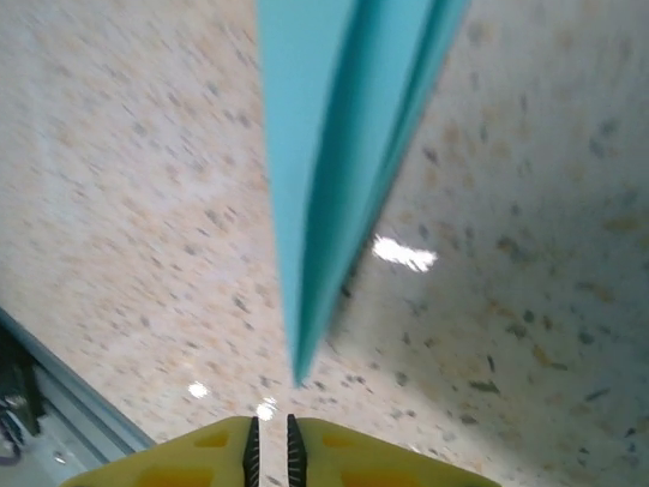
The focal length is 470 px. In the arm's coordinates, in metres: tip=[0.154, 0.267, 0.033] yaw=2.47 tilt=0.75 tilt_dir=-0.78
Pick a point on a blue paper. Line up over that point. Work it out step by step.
Blue paper: at (354, 43)
Where the gripper would land: (355, 375)
Gap right in the image ≈ -0.002 m
Gap up in the image ≈ 0.072 m
Image right, in the arm's axes = (cos(yaw), sin(yaw)) = (cos(2.47), sin(2.47)) = (-0.783, 0.622)
Image up, in the arm's axes = (-sin(yaw), cos(yaw)) = (-0.622, -0.783)
Move = gap right × image right + gap up × image up = -0.002 × (-0.783, 0.622) + 0.072 × (-0.622, -0.783) = (-0.043, -0.058) m
Target = tip + move = (0.154, 0.267) + (-0.043, -0.058) = (0.111, 0.209) m
Length of the move = √((-0.043)² + (-0.058)²) = 0.072 m
Lined up before moving (within 0.02 m)? 0.072 ≥ 0.02, so no
